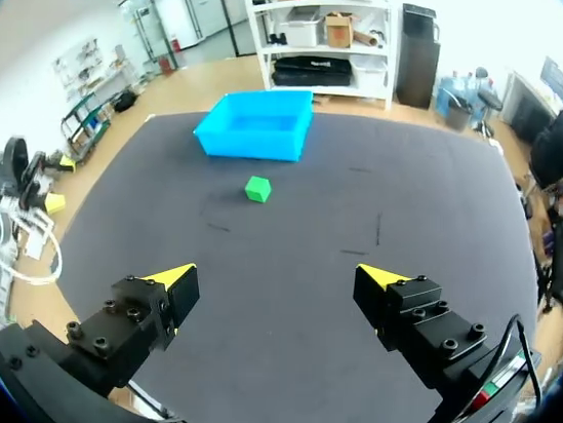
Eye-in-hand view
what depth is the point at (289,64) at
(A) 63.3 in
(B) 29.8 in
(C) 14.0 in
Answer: (A)
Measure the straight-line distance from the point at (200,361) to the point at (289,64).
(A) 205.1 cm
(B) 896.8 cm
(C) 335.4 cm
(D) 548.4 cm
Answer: (A)
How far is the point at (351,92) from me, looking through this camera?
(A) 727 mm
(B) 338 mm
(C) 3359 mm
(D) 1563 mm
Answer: (D)
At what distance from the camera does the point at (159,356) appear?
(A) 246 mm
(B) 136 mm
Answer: (A)
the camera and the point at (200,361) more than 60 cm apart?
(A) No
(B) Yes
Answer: (A)
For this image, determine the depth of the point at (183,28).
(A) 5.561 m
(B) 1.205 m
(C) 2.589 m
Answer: (C)
